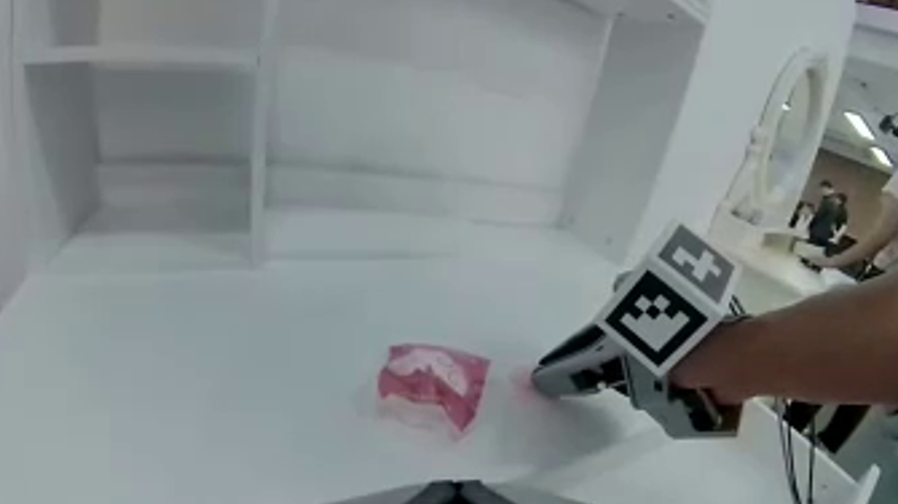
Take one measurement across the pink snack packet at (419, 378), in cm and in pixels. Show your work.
Real span ≈ 8.8 cm
Endpoints: (381, 366), (481, 399)
Span in the image = √((481 - 381)² + (399 - 366)²) = 105 px
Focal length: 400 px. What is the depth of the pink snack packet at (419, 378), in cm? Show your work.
Depth = focal length × real span / span in the image = 400 × 8.8 / 105 = 33.5 cm
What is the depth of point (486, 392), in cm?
38.0
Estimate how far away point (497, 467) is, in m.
0.300
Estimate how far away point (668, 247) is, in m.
0.258
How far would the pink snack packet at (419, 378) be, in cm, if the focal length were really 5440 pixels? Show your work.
Depth = focal length × real span / span in the image = 5440 × 8.8 / 105 = 455.9 cm
